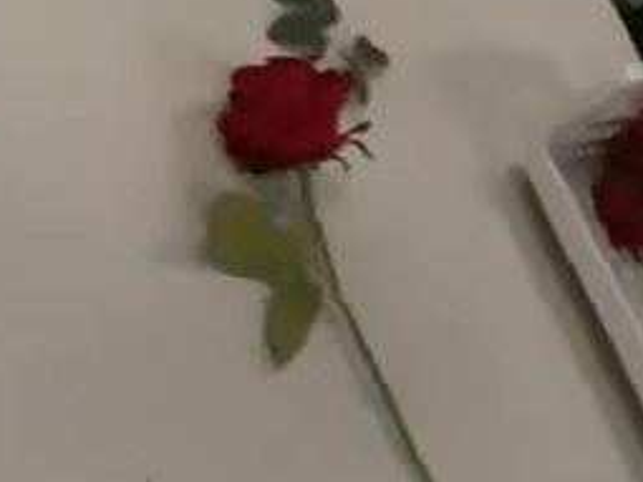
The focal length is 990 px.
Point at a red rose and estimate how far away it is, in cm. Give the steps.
Pixel: (273, 112)
Edges: (217, 126), (345, 100)
Span in the image = √((345 − 217)² + (126 − 100)²) = 131 px
True span ≈ 7.5 cm
Depth = focal length × true span / span in the image = 990 × 7.5 / 131 = 56.7 cm
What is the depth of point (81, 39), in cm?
52.9
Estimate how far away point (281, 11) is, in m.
0.68
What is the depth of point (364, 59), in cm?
71.6
